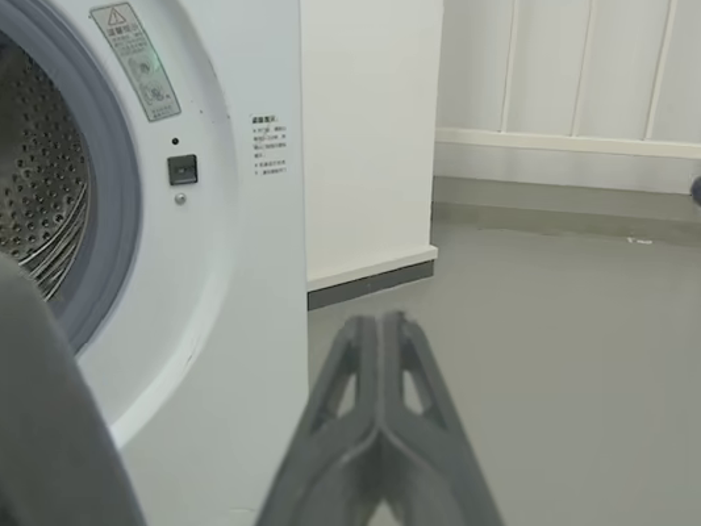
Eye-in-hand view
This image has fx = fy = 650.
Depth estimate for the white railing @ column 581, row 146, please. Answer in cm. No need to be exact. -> Approximately 192 centimetres
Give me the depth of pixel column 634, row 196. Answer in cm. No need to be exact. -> Approximately 198 centimetres
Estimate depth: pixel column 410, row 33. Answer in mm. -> Approximately 1278 millimetres
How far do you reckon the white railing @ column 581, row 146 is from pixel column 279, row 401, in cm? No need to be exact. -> Approximately 158 centimetres
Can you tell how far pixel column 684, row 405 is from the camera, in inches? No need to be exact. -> Approximately 41 inches
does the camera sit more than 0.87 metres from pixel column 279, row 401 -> No
